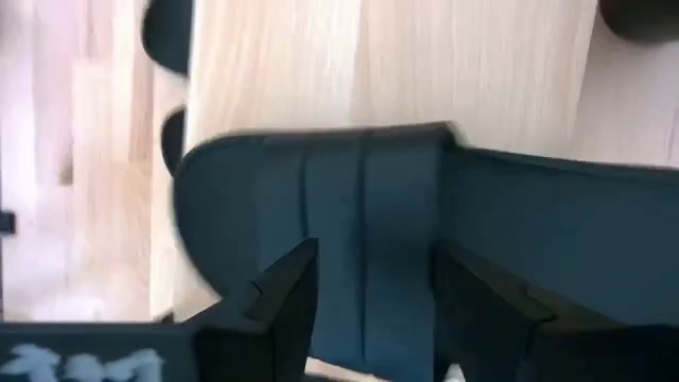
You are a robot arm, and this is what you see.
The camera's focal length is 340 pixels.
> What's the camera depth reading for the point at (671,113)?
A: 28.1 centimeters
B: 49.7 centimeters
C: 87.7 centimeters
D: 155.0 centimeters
A
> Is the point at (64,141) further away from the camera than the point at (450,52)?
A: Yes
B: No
A
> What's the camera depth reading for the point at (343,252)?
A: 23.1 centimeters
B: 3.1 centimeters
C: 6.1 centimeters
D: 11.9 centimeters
D
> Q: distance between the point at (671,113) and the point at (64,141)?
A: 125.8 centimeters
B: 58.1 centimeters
B
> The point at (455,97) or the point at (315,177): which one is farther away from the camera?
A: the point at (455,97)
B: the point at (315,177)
A
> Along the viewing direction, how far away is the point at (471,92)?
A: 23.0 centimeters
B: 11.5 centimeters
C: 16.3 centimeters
C
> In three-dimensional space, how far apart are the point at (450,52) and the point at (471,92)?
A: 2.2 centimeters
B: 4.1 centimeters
A
